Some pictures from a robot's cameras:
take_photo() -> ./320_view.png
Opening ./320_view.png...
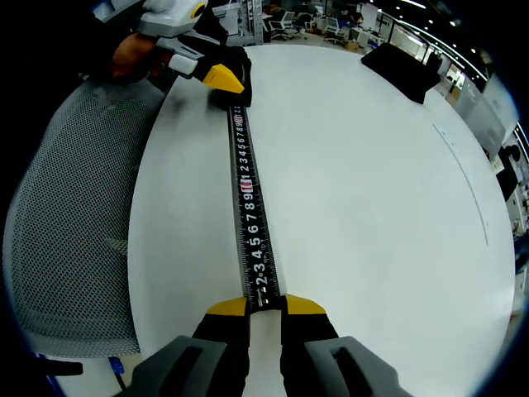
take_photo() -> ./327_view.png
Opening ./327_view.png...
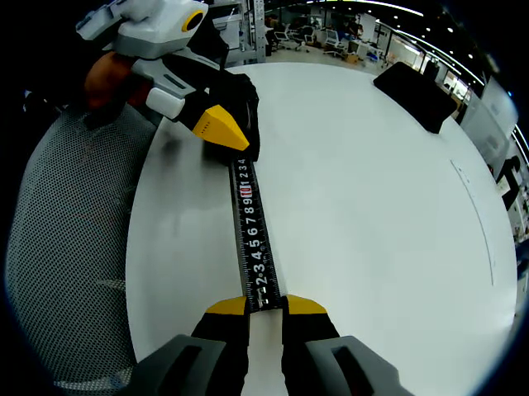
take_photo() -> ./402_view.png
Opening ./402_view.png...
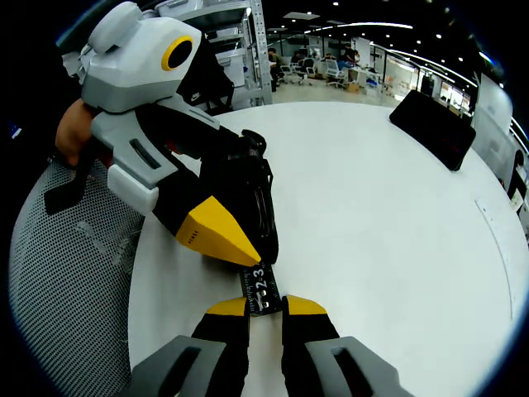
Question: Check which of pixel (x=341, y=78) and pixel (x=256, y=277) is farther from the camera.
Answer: pixel (x=341, y=78)

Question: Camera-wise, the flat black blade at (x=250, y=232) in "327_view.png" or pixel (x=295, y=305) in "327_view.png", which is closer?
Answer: pixel (x=295, y=305) in "327_view.png"

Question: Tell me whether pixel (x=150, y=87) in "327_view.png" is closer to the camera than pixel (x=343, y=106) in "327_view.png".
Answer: yes

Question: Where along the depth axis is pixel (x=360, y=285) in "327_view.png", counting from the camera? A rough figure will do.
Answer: 122 mm

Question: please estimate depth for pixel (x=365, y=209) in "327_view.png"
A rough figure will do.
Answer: 152 mm

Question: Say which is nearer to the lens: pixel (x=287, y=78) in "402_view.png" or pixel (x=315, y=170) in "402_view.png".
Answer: pixel (x=315, y=170) in "402_view.png"

